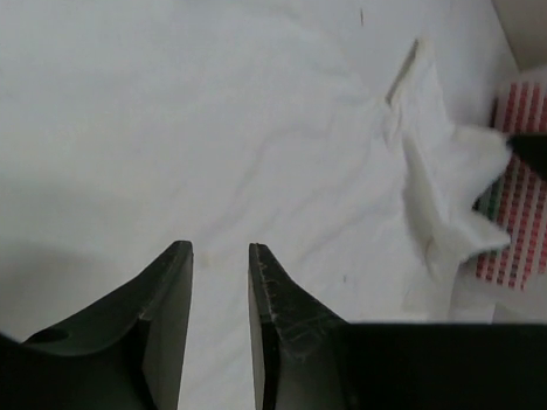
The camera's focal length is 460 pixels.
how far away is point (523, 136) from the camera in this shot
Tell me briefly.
From where the picture was taken, point (523, 136) is about 49.4 cm away.

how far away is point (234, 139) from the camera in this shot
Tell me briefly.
From where the picture was taken, point (234, 139) is about 25.6 cm away.

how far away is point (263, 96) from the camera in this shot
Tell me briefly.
From where the picture was taken, point (263, 96) is about 26.9 cm away.

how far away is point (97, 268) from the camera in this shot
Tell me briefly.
From where the picture was taken, point (97, 268) is about 20.1 cm away.

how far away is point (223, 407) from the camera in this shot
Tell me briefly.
From where the picture was taken, point (223, 407) is about 27.9 cm away.

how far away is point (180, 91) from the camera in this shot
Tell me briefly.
From where the picture was taken, point (180, 91) is about 22.3 cm away.

